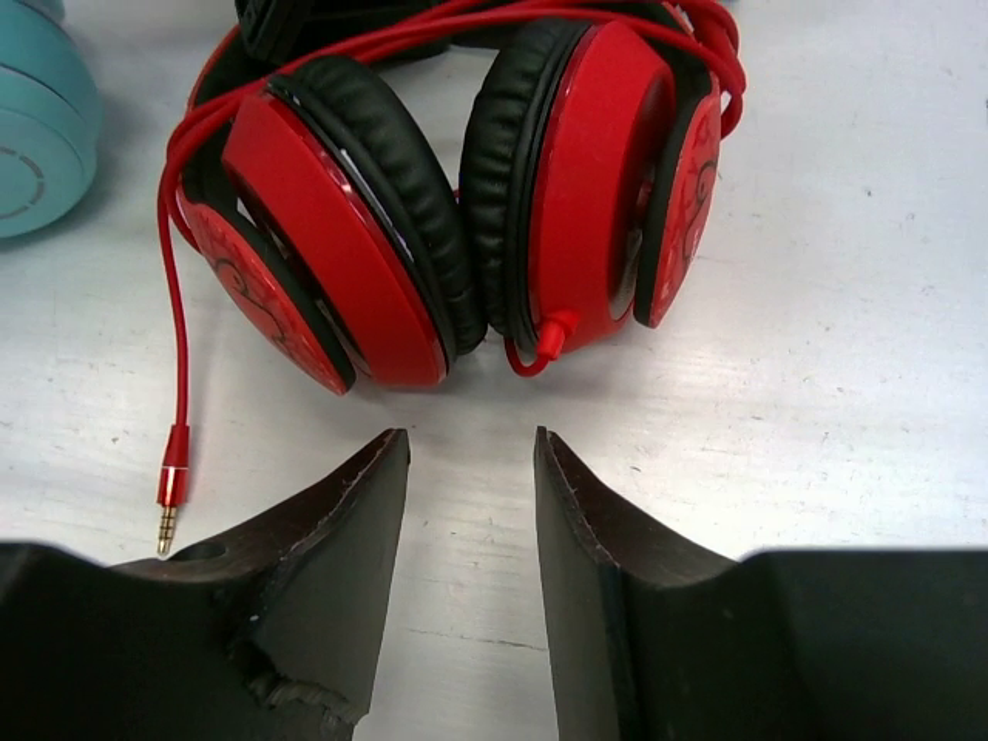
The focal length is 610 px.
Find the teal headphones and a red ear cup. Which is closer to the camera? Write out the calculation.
Teal headphones: pixel (50, 99), depth ≈ 18.8 cm
Red ear cup: pixel (561, 150), depth ≈ 12.7 cm
Compare the depths: 12.7 < 18.8
Closer: red ear cup
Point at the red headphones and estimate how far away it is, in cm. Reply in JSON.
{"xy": [303, 181], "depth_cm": 12.4}
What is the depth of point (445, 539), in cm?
17.7
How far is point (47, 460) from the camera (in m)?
0.19
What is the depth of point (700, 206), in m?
0.15
